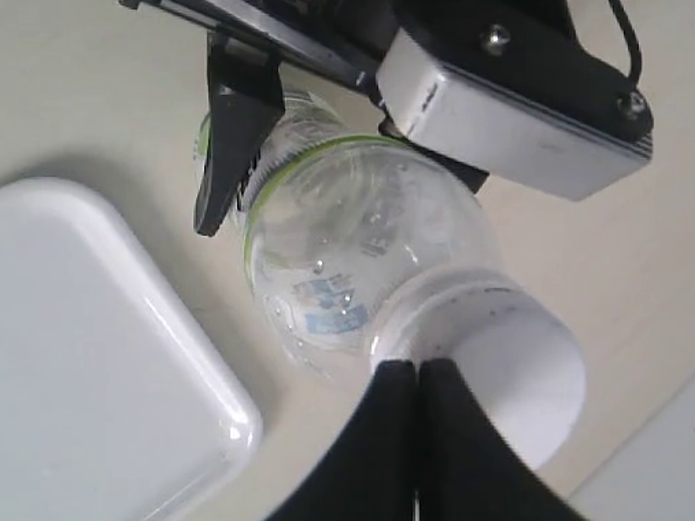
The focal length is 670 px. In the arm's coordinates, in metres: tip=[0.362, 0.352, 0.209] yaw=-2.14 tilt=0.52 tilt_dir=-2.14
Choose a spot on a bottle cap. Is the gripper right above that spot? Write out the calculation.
Bottle cap: pixel (502, 359)
Where the gripper would land: (339, 327)
Gap right in the picture ≈ 0.011 m
Gap up in the picture ≈ 0.012 m (as if seen from straight overhead; perspective puts the point's pixel below the landing spot)
Picture right, in the arm's axes = (cos(yaw), sin(yaw)) = (cos(-2.14), sin(-2.14)) = (-0.539, -0.842)
Picture up, in the arm's axes = (-sin(yaw), cos(yaw)) = (0.842, -0.539)
Move = gap right × picture right + gap up × picture up = 0.011 × (-0.539, -0.842) + 0.012 × (0.842, -0.539) = (0.004, -0.016) m
New position = tip + move = (0.362, 0.352) + (0.004, -0.016) = (0.366, 0.336) m
Distance to move = √(0.004² + (-0.016)²) = 0.016 m
Lined up (within 0.02 m)? 0.016 < 0.02, so yes
